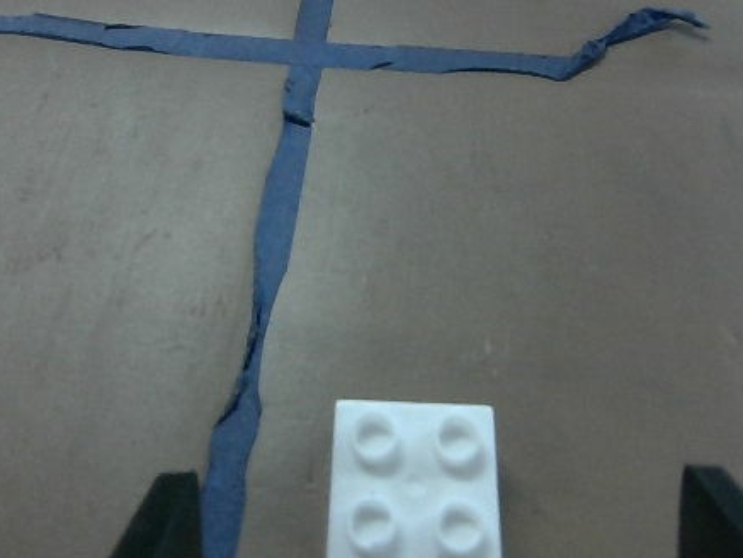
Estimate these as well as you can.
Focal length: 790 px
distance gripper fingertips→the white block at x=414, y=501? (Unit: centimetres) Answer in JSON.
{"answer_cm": 1.2}
